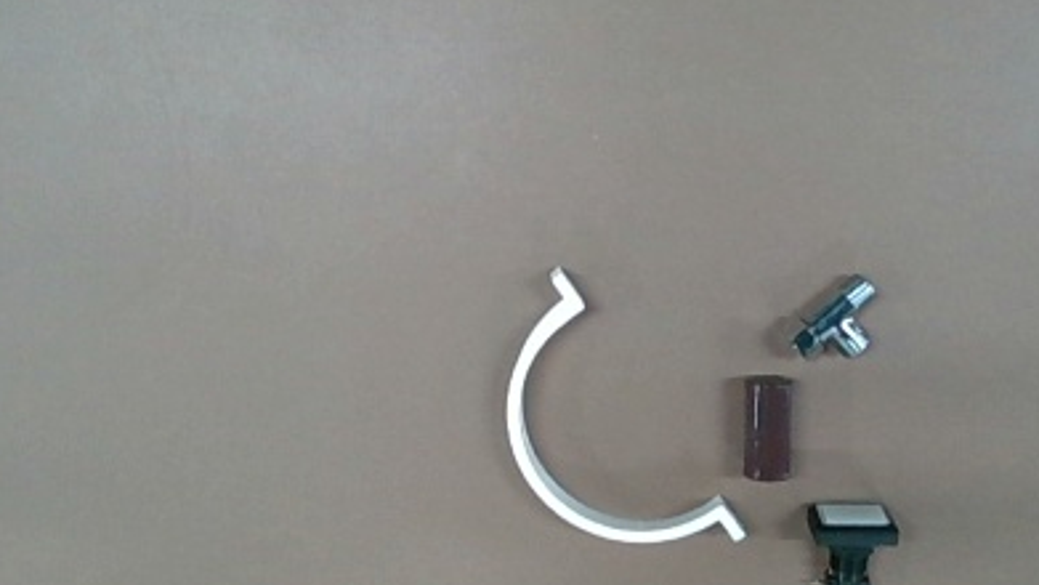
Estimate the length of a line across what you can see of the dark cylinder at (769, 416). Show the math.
Real size: about 6.3 cm
Endpoints: (769, 376), (769, 479)
Apparent size = 479 - 376 = 103 px
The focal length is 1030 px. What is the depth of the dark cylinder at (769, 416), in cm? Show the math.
Distance from the camera = focal length * real size / apparent size = 1030 * 6.3 / 103 = 63.0 cm
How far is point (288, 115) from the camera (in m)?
0.622
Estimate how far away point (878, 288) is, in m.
0.630
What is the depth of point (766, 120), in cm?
61.7
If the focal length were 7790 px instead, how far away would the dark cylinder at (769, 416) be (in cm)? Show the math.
Distance from the camera = focal length * real size / apparent size = 7790 * 6.3 / 103 = 476.5 cm
